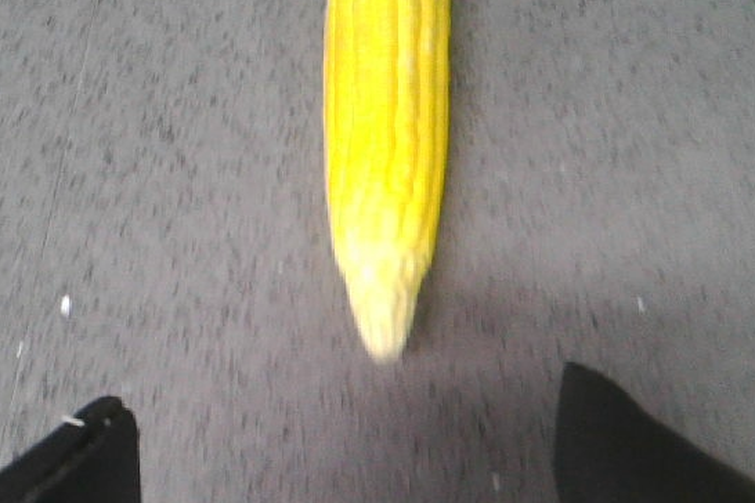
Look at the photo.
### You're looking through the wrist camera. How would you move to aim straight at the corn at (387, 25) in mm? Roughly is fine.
14 mm right / 62 mm up

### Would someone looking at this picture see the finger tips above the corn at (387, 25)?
no

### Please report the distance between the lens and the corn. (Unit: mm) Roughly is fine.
253 mm

